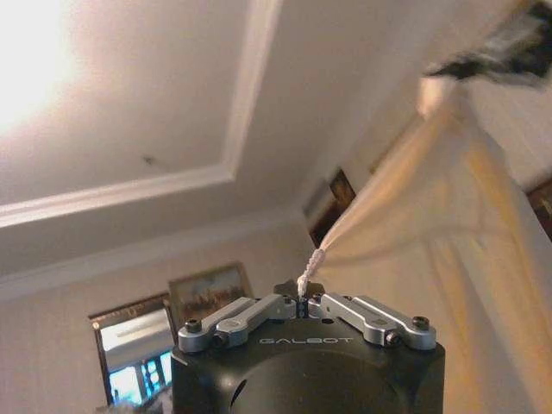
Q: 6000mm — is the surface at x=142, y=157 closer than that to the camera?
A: Yes.
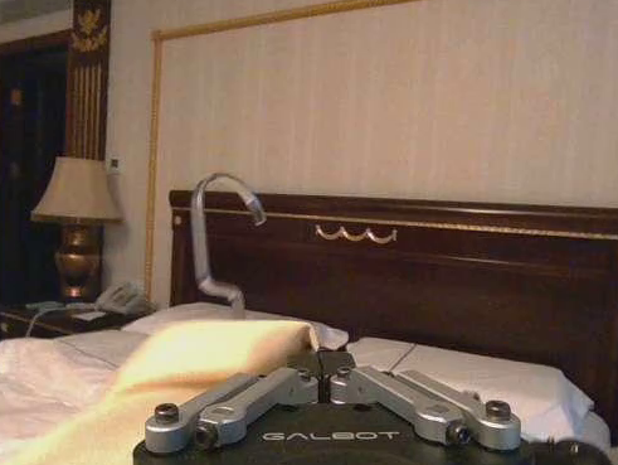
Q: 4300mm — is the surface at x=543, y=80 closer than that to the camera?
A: Yes.
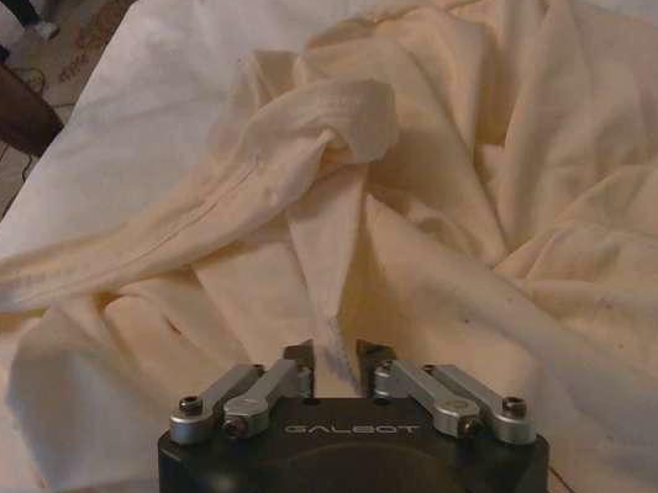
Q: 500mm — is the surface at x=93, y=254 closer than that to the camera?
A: Yes.
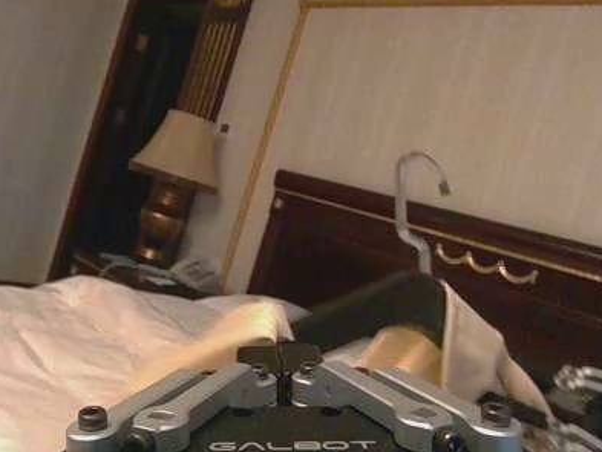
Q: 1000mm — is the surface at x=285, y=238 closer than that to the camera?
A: No.
